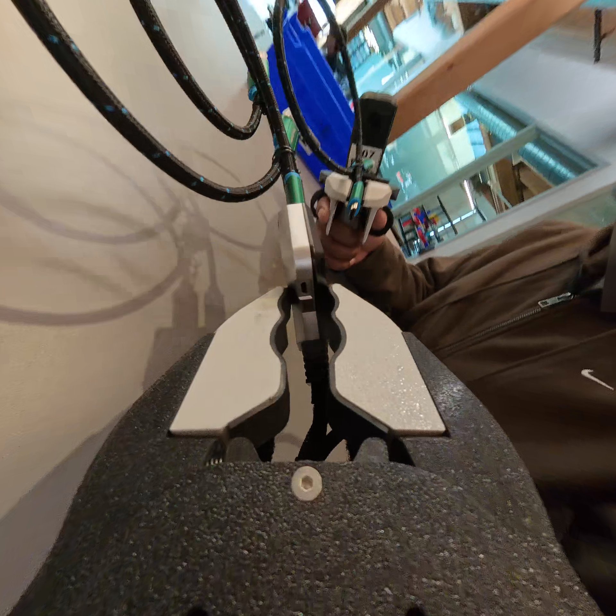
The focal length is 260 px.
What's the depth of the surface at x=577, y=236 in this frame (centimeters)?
About 39.9cm from the camera.
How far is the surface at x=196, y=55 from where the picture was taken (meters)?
The surface at x=196, y=55 sits about 0.326m away.
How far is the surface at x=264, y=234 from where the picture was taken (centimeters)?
29.9cm or so.
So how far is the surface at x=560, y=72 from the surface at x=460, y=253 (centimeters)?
approx 231.2cm
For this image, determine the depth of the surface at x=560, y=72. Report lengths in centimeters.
Depth: 263.3cm.
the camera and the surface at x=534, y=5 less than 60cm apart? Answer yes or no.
no
